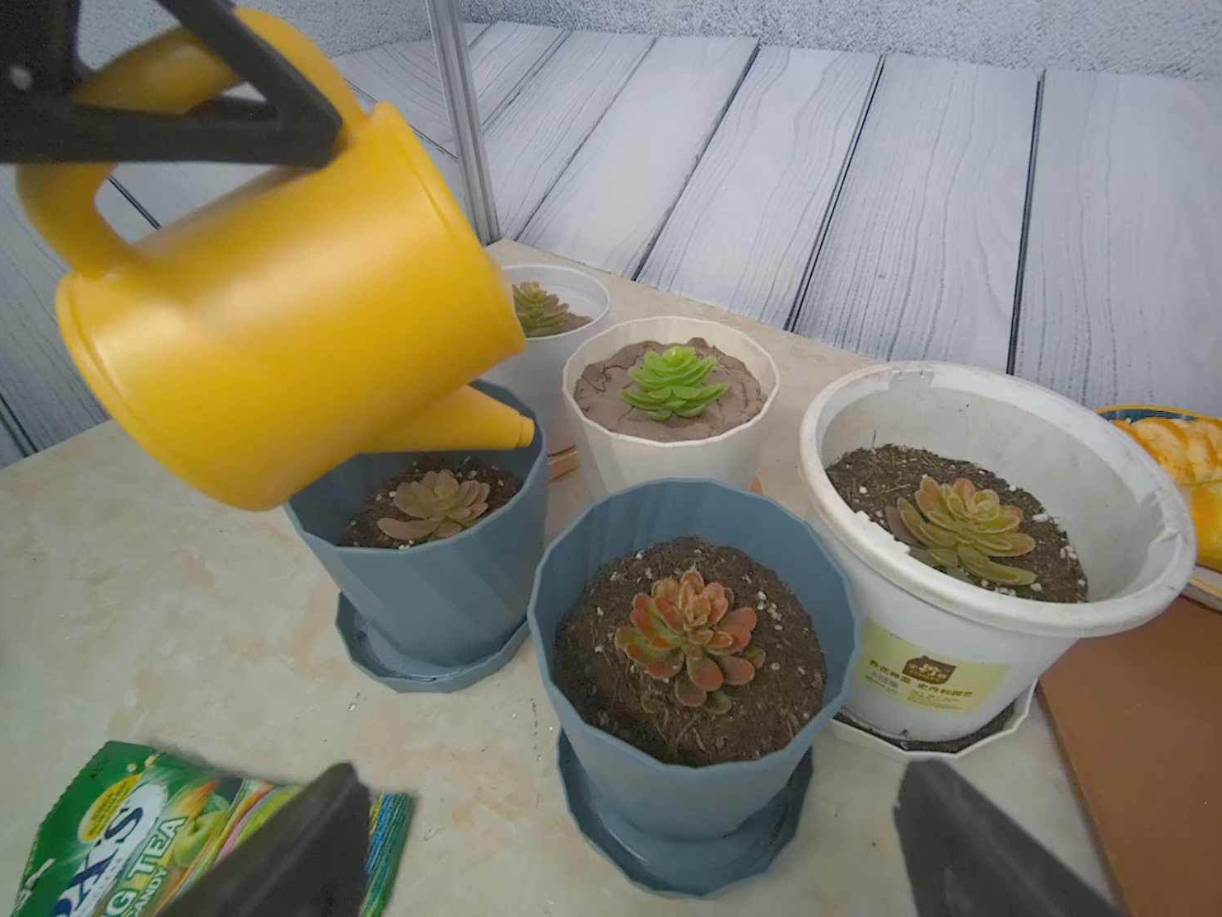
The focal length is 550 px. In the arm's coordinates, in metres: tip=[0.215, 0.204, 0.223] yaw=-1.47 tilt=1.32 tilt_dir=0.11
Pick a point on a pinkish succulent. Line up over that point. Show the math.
Pinkish succulent: at (435, 504)
Going straight down, the gripper lands: below the picture
Offset right in the picture ≈ -0.124 m
Offset up in the picture ≈ 0.186 m
Picture right, in the arm's axes = (cos(yaw), sin(yaw)) = (cos(-1.47), sin(-1.47)) = (0.101, -0.995)
Picture up, in the arm's axes = (-sin(yaw), cos(yaw)) = (0.995, 0.101)
Move = offset right · picture right + offset up · picture up = -0.124 · (0.101, -0.995) + 0.186 · (0.995, 0.101) = (0.173, 0.142) m
Target = tip + move = (0.215, 0.204) + (0.173, 0.142) = (0.388, 0.346) m
Length of the move = √(0.173² + 0.142²) = 0.224 m
Lined up before the move (within 0.02 m)? 0.224 ≥ 0.02, so no
